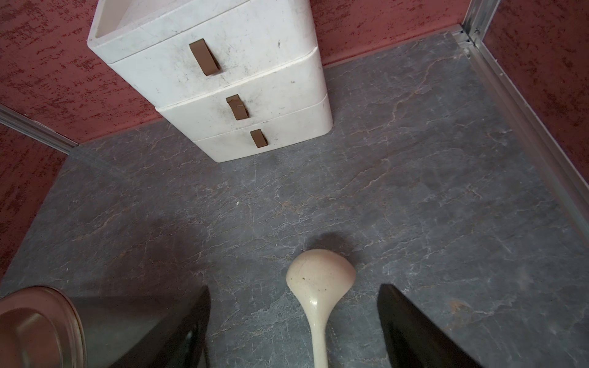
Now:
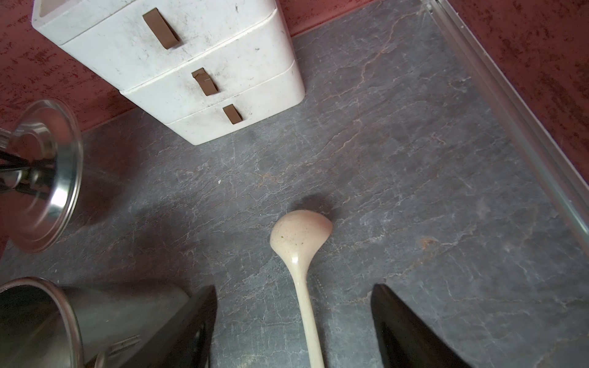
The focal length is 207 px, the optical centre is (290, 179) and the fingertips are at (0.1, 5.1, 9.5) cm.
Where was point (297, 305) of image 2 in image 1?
[308, 353]
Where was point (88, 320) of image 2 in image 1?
[89, 340]
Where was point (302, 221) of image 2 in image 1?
[326, 264]
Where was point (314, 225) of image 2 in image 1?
[338, 271]
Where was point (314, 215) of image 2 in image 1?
[337, 258]
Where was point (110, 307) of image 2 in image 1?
[112, 327]
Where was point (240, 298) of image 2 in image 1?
[247, 333]
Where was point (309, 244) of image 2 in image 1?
[332, 291]
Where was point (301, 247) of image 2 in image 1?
[324, 294]
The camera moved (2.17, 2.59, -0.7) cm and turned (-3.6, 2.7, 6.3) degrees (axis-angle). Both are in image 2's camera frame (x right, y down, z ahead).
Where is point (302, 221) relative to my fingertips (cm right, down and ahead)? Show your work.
In image 1: (326, 264)
Lens distortion: small, but non-square pixels can throw off triangulation
Depth: about 26.7 cm
Right of the camera: about 1.5 cm
Down from the camera: about 5.1 cm
Offset = (right, down, depth) - fingertips = (1.5, 5.1, 26.7) - (0.1, 5.1, 9.5) = (1.4, 0.0, 17.2) cm
Between the fingers? no
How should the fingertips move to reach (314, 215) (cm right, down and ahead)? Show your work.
In image 1: (337, 258)
Lens distortion: small, but non-square pixels can throw off triangulation
Depth: about 27.5 cm
Right of the camera: about 3.1 cm
Down from the camera: about 4.4 cm
Offset = (right, down, depth) - fingertips = (3.1, 4.4, 27.5) - (0.1, 5.1, 9.5) = (3.0, -0.7, 18.0) cm
Between the fingers? no
